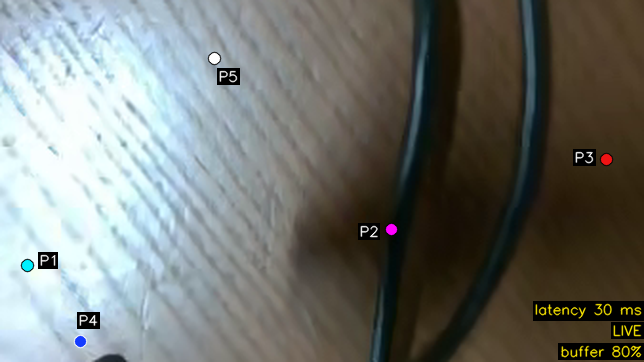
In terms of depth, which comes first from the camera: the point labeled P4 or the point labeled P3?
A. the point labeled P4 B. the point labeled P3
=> B. the point labeled P3
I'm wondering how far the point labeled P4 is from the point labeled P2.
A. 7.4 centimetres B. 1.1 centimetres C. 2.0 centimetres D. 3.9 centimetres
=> A. 7.4 centimetres
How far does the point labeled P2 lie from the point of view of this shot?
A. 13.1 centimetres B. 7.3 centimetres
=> A. 13.1 centimetres
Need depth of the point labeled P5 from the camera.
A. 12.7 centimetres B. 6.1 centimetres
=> A. 12.7 centimetres
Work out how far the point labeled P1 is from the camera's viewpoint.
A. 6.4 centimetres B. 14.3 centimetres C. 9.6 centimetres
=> B. 14.3 centimetres
